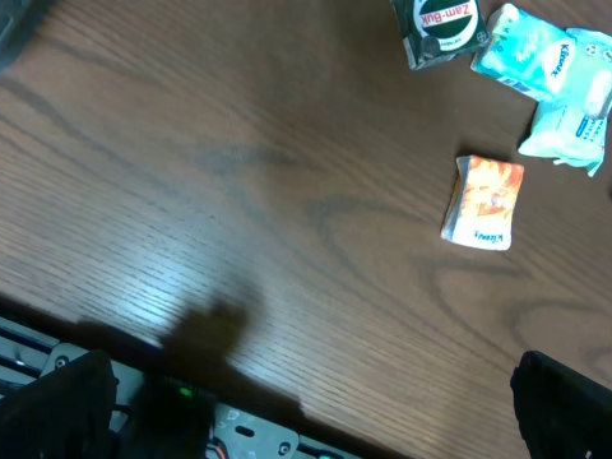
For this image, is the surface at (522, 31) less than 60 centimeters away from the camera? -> Yep.
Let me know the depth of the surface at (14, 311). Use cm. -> 32.2
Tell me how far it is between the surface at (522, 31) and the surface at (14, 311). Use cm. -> 46.0
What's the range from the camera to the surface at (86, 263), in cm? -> 32.6
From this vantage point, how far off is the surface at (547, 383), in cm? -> 8.2
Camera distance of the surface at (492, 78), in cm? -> 36.1
